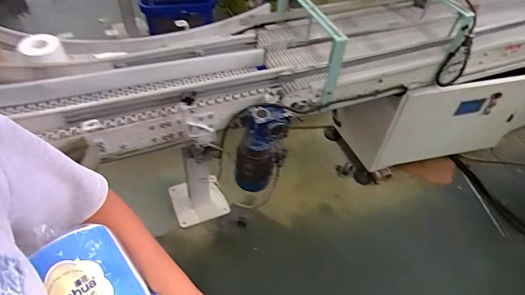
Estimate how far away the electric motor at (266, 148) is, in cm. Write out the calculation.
Endpoints: (267, 105), (257, 192)
True size ~ 29.5 cm
Apparent size = sqrt((267 - 257)**2 + (192 - 105)**2) = 88 px
Focal length ~ 350 px
Distance = focal length * true size / apparent size = 350 * 29.5 / 88 = 117.3 cm
